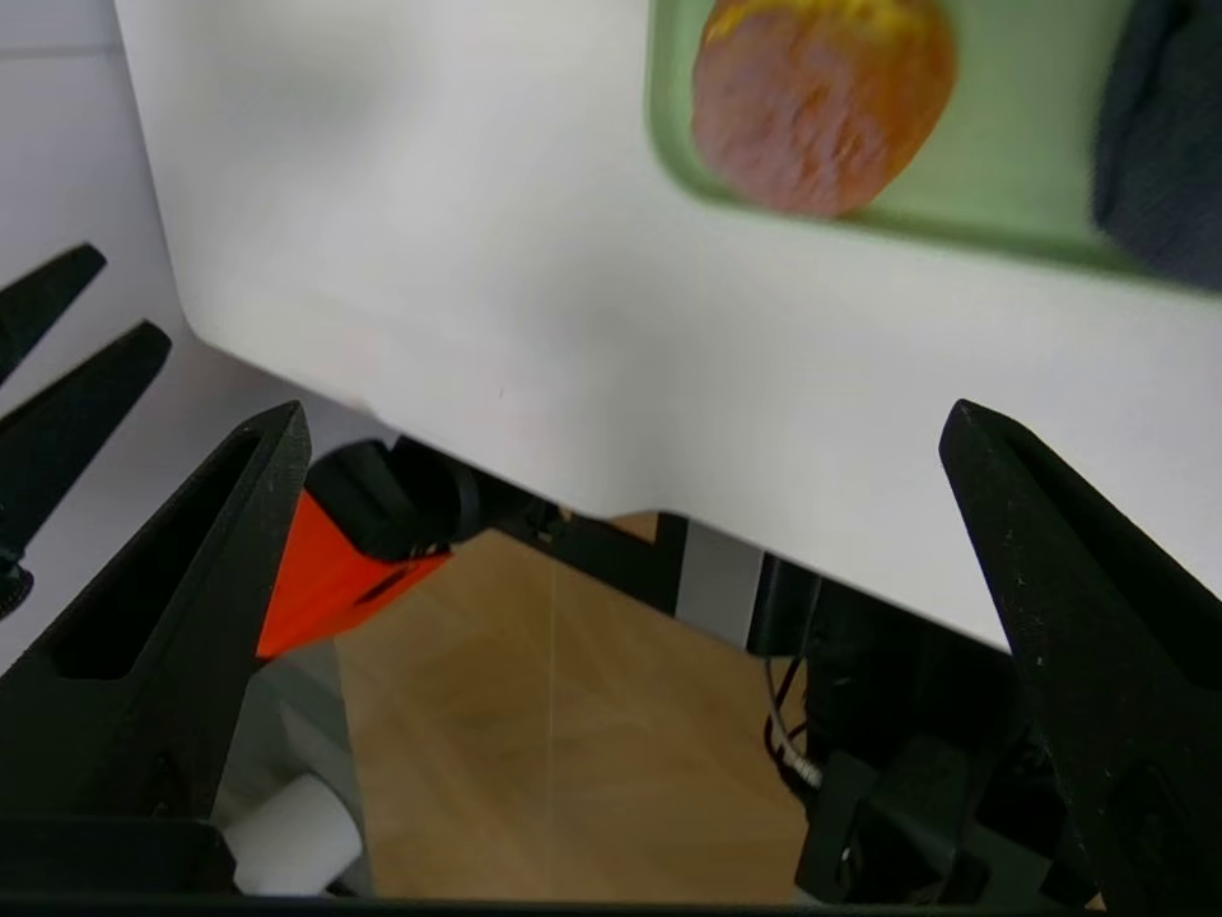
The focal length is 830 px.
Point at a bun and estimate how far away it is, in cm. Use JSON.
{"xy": [822, 97], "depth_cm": 22.3}
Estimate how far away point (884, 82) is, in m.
0.220
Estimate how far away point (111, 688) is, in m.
0.076
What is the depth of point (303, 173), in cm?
47.0
